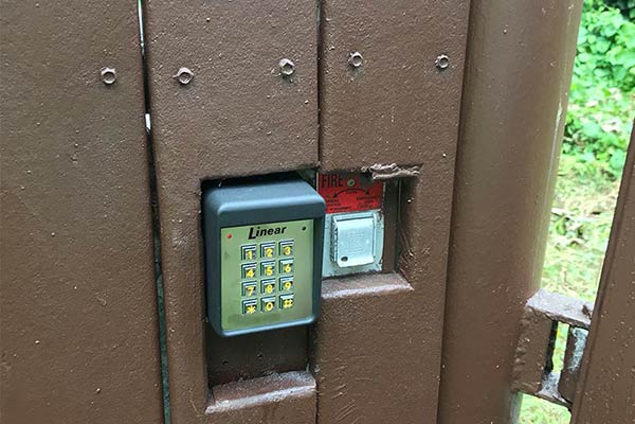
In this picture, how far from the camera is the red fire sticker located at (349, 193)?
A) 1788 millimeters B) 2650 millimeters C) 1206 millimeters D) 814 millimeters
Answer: C)
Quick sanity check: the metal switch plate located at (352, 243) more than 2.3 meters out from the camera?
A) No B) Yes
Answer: A)
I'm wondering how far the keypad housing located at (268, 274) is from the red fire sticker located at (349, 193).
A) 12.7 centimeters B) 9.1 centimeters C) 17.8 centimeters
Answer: A)
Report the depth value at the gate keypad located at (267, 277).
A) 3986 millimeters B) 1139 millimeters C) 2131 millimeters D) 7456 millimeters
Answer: B)
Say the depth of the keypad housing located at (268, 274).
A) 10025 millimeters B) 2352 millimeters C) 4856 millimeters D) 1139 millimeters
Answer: D)
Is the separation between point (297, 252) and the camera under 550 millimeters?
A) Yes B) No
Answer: B)
